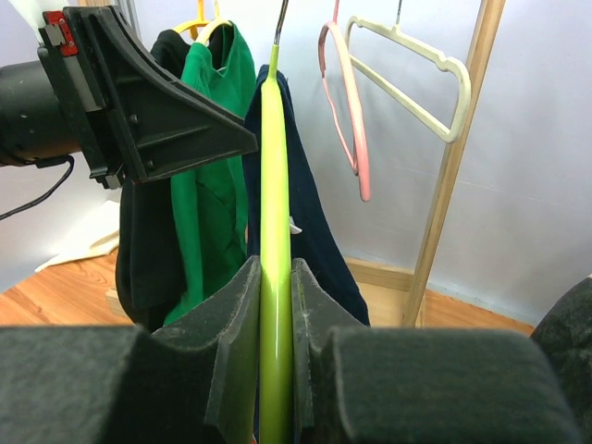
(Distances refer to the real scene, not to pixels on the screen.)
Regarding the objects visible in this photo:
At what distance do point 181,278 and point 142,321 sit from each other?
0.22 m

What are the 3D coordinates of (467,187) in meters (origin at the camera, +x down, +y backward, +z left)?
(-0.058, -0.647, -0.315)

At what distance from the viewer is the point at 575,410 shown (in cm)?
31.3

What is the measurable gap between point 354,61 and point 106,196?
0.73m

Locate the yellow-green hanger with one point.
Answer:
(275, 166)

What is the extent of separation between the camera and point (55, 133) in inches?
8.18

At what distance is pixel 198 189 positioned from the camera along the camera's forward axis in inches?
15.78

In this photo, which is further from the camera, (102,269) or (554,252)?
(102,269)

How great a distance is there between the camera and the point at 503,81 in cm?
54.4

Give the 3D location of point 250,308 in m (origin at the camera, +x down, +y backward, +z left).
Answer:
(0.024, -0.095, 0.011)

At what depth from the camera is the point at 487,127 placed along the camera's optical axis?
58.4 cm

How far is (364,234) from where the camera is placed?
81.2 centimetres

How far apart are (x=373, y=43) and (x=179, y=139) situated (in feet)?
1.64

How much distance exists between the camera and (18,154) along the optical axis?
21.2 centimetres

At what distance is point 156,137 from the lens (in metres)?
0.23

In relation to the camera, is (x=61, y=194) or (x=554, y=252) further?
(x=61, y=194)

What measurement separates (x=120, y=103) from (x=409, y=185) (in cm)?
59.5

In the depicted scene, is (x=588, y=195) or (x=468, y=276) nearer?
(x=588, y=195)
